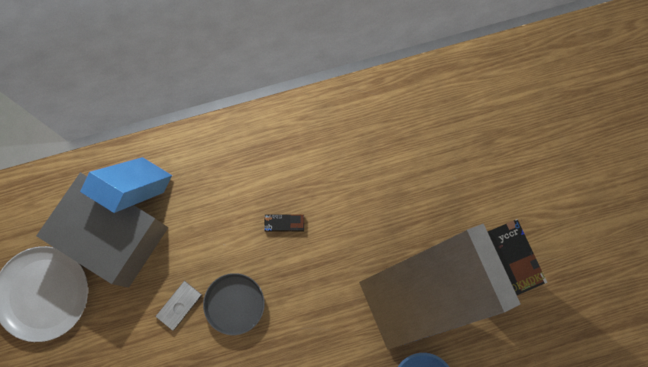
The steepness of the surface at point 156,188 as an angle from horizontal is 90°.
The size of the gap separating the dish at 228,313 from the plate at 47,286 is 177mm.
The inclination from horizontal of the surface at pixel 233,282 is 0°.
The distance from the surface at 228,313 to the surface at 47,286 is 283mm.
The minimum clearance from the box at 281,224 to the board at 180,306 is 136mm.
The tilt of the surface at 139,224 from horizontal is 0°.
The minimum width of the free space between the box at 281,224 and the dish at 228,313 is 75mm.
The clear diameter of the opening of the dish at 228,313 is 89mm.
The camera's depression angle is 79°.
